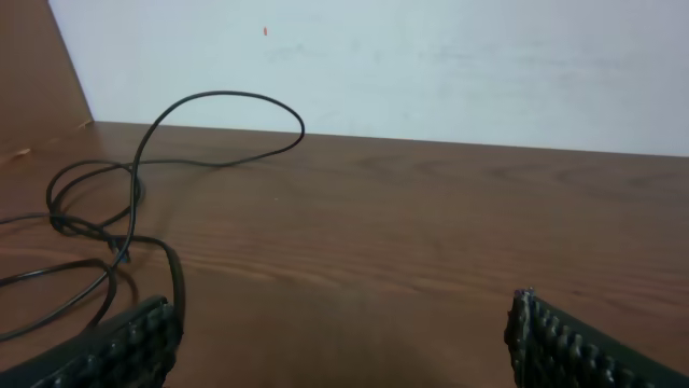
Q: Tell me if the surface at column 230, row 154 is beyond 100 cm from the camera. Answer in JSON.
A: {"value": false}
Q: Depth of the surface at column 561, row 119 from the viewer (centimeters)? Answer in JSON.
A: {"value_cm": 56.5}
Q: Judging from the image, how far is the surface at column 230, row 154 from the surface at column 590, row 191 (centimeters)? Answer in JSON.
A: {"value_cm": 52.4}
